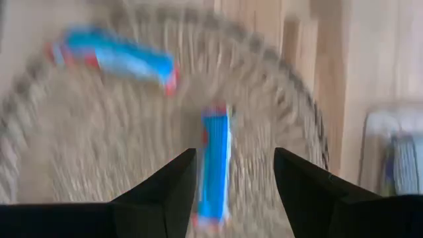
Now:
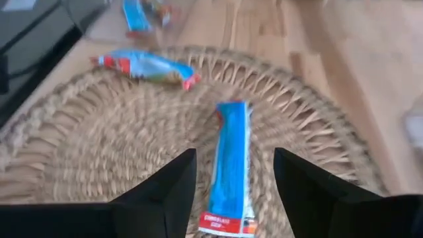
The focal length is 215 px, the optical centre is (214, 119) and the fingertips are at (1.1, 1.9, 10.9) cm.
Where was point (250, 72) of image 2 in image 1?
[237, 57]
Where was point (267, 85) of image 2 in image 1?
[253, 77]
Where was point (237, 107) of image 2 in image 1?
[221, 121]
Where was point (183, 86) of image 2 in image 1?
[164, 91]
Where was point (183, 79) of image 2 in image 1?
[163, 82]
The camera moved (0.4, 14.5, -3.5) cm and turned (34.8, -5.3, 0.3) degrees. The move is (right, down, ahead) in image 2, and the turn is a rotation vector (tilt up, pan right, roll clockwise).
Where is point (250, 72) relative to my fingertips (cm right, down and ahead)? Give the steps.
Match in image 1: (237, 57)
Lens distortion: small
With the camera's turn undone = (237, 57) rotated by (-34.8, 5.3, -0.3) degrees = (259, 192)
Parallax in y = 192 - 72 = 120 px
Pixels from centre = 192 - 119 = 73 px
Depth = (focal length · move down - pixels from centre · move ahead) / parallax = (215 · 14.5 - 73 · (-3.5)) / 120 = (3117.5 - (-255.5)) / 120 = 3373 / 120 = 28.1 cm
Right of the camera = (x - centre x) · depth / focal length = (250 - 214) · 28.1 / 215 = 4.7 cm
Down from the camera = (y - centre y) · depth / focal length = (72 - 119) · 28.1 / 215 = -6.1 cm
From the fingertips = (right, down, depth) - fingertips = (4.7, -6.1, 28.1) - (1.1, 1.9, 10.9) = (3.6, -8.0, 17.2) cm
Would the fingertips close on that exact spot? no
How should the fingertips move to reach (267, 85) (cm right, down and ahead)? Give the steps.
Match in image 1: (253, 77)
Lens distortion: small
With the camera's turn undone = (253, 77) rotated by (-34.8, 5.3, -0.3) degrees = (278, 214)
Parallax in y = 214 - 85 = 129 px
Pixels from centre = 214 - 119 = 95 px
Depth = (focal length · move down - pixels from centre · move ahead) / parallax = (215 · 14.5 - 95 · (-3.5)) / 129 = (3117.5 - (-332.5)) / 129 = 3450 / 129 = 26.7 cm
Right of the camera = (x - centre x) · depth / focal length = (267 - 214) · 26.7 / 215 = 6.6 cm
Down from the camera = (y - centre y) · depth / focal length = (85 - 119) · 26.7 / 215 = -4.2 cm
From the fingertips = (right, down, depth) - fingertips = (6.6, -4.2, 26.7) - (1.1, 1.9, 10.9) = (5.5, -6.1, 15.8) cm
Would the fingertips close on that exact spot? no
